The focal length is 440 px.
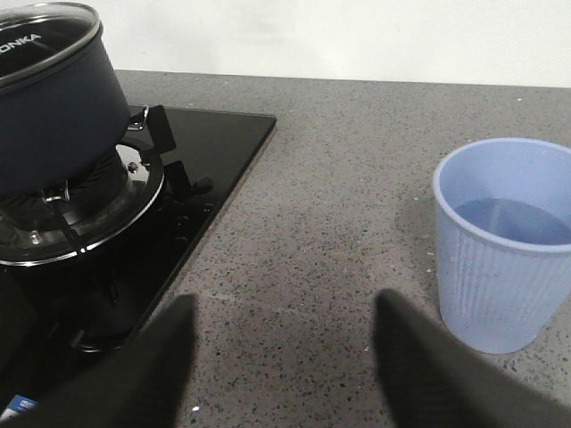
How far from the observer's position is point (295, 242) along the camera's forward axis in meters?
0.352

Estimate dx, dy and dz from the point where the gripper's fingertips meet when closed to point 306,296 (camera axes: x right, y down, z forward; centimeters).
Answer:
(1.2, 3.4, 19.4)

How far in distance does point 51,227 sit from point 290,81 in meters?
0.330

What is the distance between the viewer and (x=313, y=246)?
345mm

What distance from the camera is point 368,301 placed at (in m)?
0.300

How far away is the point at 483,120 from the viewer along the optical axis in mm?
439

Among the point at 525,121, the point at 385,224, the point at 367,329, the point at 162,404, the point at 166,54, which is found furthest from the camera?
the point at 166,54

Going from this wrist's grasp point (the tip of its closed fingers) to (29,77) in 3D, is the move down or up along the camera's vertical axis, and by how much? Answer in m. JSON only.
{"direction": "up", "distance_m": 0.112}

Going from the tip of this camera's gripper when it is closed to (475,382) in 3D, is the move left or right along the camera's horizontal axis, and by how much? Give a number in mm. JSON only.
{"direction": "right", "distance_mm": 30}

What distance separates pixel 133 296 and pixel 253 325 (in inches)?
3.72

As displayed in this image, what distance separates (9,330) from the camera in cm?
31.1

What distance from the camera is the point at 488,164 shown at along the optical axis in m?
0.240

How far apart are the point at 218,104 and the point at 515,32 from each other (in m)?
0.334

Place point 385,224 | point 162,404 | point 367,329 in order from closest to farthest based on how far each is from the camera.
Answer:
1. point 162,404
2. point 367,329
3. point 385,224

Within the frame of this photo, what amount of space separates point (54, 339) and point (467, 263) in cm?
27.0

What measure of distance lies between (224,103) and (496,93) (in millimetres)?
308

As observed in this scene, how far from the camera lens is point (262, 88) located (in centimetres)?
55.2

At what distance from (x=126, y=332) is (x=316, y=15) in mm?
392

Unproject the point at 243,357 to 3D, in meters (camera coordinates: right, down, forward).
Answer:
(-0.029, 0.098, 0.282)

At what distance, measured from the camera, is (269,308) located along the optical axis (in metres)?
0.307

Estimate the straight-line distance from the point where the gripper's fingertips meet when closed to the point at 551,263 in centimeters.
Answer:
13.3

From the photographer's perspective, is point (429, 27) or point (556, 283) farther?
point (429, 27)

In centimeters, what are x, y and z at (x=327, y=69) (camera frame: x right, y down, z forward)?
(4.8, -16.8, 54.4)

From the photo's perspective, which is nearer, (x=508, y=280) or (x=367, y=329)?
(x=508, y=280)

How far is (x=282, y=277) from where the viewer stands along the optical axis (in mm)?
326

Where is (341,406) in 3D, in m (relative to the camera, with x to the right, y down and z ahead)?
(0.030, 0.115, 0.252)
